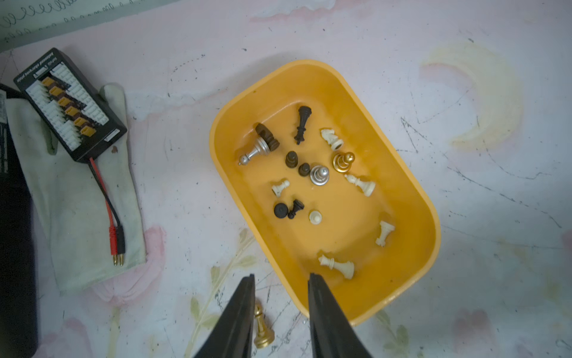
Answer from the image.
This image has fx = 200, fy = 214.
Before approaching the black king at (303, 124), how far must I move horizontally and vertically to be lined up? In mm, please. -> 28 mm to the right, then 24 mm up
Compute the lateral displacement of the black connector board at (71, 103) from the center of the fingertips. In mm, please. -> 274 mm to the left
Tell me whether the jaws would still fall short of the pale glove at (77, 200) once pushed 100 mm along their axis. Return a boolean. -> true
Tell me how to nudge the arm so it's aiming right at the white knight at (331, 140). In mm, please. -> 65 mm to the right, then 6 mm up
I want to point straight at the black connector board at (71, 103). In my camera view, up or down? -> up
quick check: the orange-yellow storage box at (346, 235) left or right of the tool tip -> right
Robot, how far forward along the gripper's pointing direction is the orange-yellow storage box at (346, 235) from your fingertips? In mm, please. -> approximately 134 mm
To get my fingers lined up with the pale glove at (77, 200), which way and how far do I move sideways? In mm, please. -> 261 mm to the left
